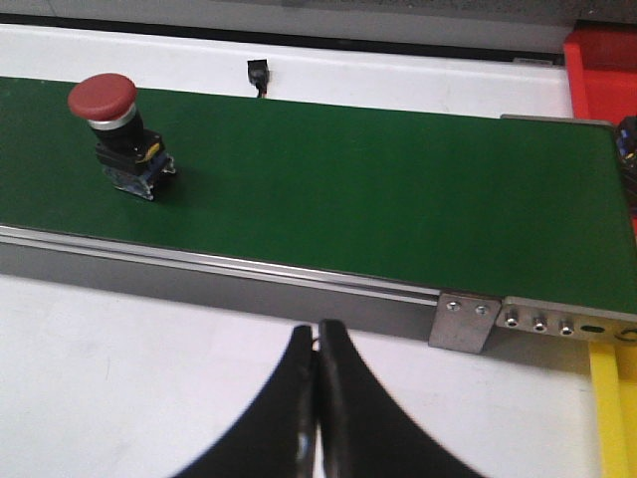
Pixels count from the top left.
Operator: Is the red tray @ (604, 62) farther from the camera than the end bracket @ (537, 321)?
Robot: yes
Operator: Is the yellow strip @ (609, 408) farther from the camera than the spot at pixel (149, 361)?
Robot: no
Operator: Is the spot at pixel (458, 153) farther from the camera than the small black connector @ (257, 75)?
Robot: no
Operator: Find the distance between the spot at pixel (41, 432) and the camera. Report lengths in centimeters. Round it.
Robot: approx. 31 cm
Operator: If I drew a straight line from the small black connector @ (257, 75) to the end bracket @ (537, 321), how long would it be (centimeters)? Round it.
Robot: approx. 36 cm
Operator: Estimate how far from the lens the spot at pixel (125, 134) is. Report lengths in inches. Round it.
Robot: approx. 11 in
